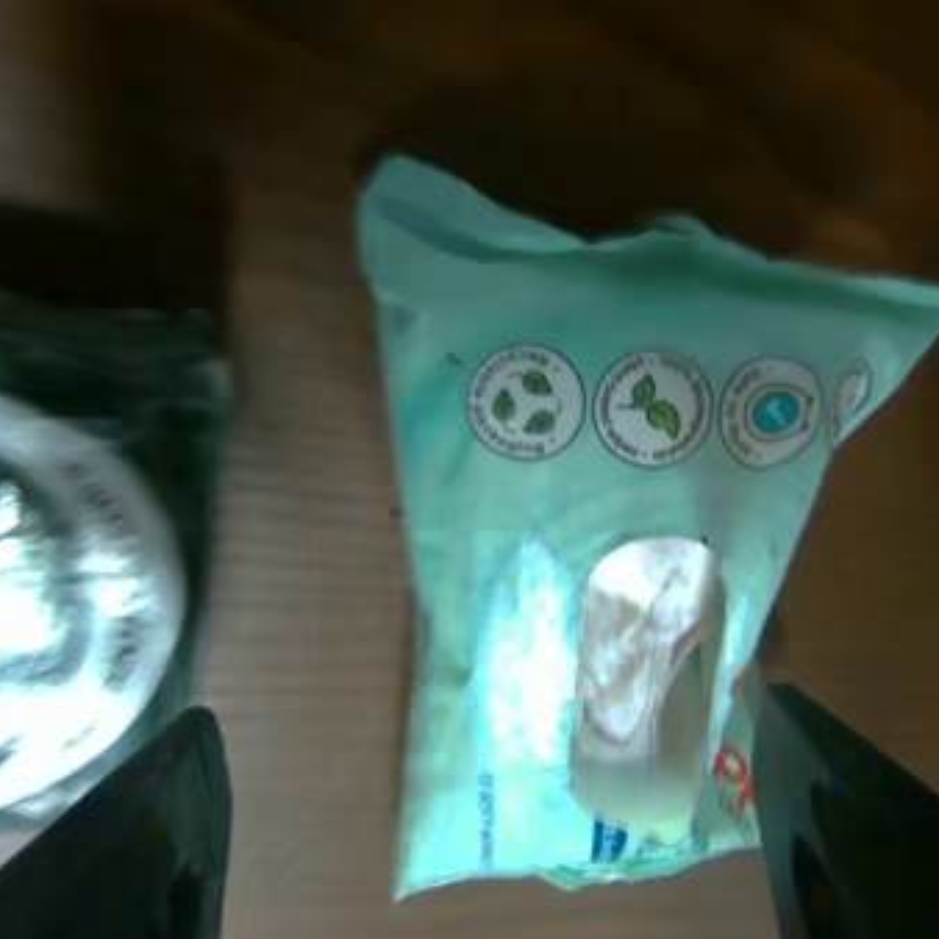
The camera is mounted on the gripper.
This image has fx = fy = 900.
The gripper tips — how far from the pale green packet, in mm? Format: JSON
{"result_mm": 58}

